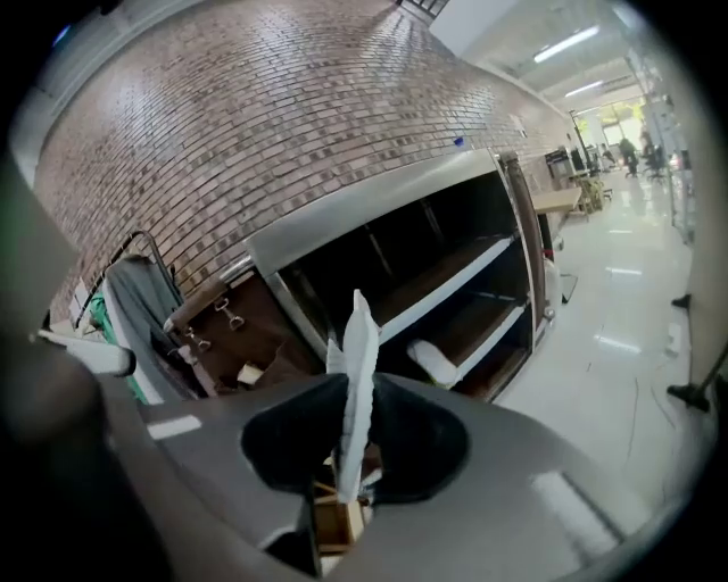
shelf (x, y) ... (456, 272)
